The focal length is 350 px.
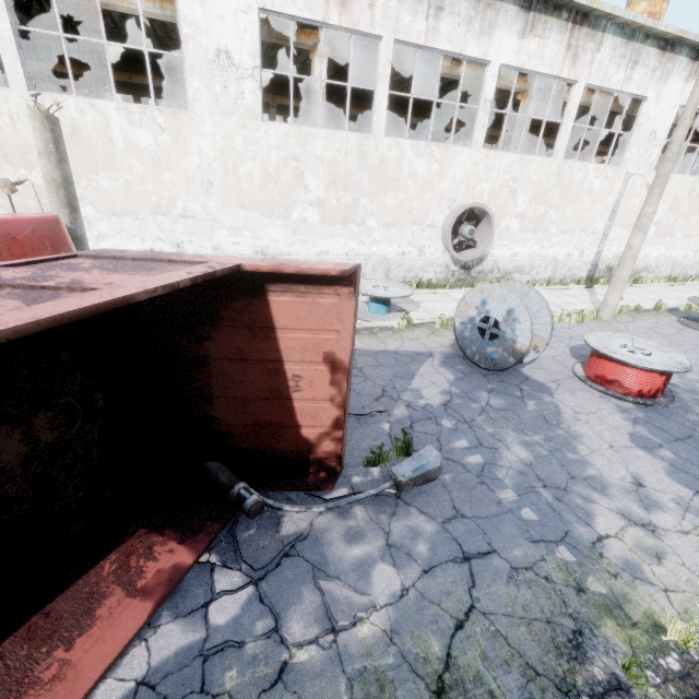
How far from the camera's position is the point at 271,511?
4.52 metres

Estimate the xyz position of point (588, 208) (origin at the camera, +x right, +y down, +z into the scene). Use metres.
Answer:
(11.02, -6.53, 16.14)

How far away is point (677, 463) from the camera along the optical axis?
6.01 m

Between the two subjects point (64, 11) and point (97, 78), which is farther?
point (97, 78)

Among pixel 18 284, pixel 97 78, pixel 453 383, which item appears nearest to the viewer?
pixel 18 284

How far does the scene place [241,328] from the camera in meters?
4.04

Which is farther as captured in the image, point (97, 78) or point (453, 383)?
point (97, 78)

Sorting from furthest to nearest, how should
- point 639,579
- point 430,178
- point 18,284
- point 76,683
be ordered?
point 430,178
point 639,579
point 76,683
point 18,284

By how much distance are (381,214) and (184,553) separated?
12.2 metres

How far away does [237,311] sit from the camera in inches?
156

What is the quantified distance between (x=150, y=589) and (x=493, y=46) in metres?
16.7

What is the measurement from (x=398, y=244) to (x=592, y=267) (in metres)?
11.3

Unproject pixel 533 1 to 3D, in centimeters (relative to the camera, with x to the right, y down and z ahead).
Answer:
(614, -1161, 1166)

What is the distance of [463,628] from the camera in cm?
351

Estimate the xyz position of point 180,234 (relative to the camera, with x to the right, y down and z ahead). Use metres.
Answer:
(-5.42, -3.70, 11.23)

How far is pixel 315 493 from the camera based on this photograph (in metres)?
4.86

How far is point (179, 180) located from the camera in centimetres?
1061

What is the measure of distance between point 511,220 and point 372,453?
546 inches

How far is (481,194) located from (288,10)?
348 inches

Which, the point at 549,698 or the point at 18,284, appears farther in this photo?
the point at 549,698

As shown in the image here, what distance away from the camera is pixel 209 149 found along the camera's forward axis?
34.5ft

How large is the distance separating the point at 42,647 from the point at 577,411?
8625 millimetres

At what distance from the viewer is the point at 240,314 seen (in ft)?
13.0
